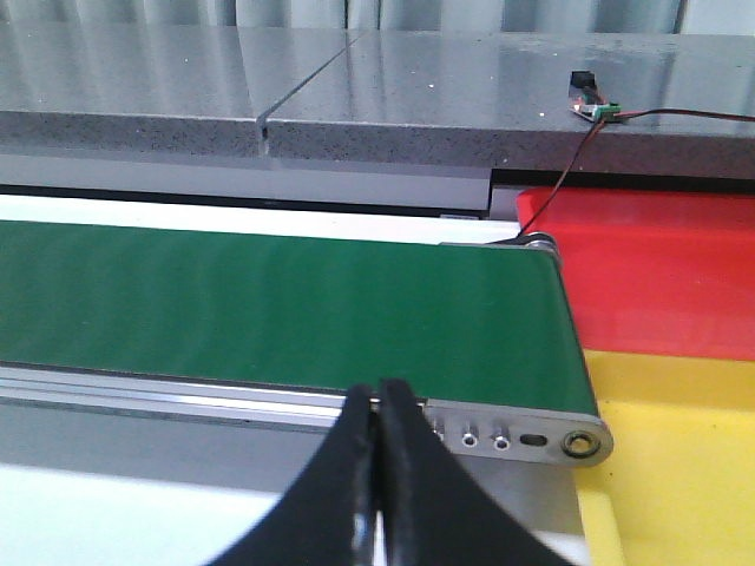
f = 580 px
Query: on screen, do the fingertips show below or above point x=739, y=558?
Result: Above
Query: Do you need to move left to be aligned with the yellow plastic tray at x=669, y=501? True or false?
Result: False
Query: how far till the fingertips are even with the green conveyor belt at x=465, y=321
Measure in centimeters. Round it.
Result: 18
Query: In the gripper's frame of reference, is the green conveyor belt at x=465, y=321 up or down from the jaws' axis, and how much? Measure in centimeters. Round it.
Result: down: 6
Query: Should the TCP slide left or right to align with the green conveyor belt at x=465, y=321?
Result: right
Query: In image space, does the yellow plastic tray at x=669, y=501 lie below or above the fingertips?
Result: Below
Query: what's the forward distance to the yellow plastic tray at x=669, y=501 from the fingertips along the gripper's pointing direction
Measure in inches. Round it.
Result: 5
